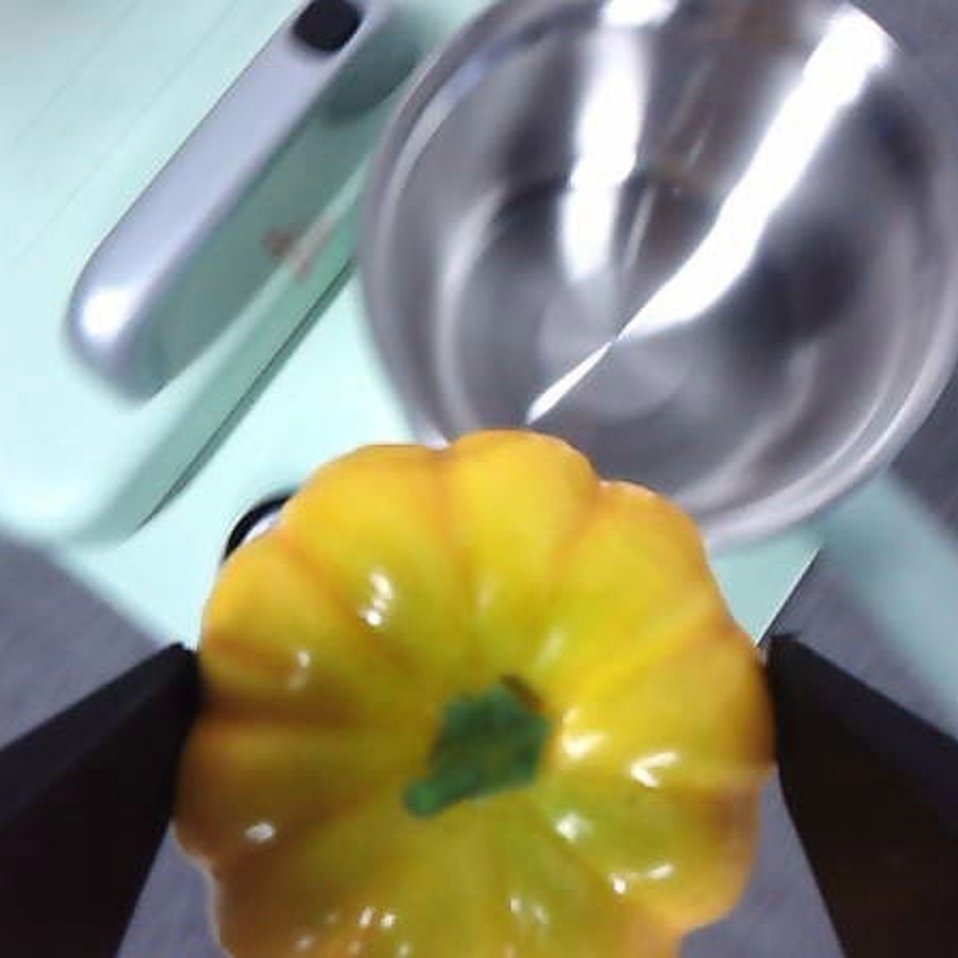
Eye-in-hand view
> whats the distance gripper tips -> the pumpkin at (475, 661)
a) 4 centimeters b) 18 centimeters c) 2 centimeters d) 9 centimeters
c
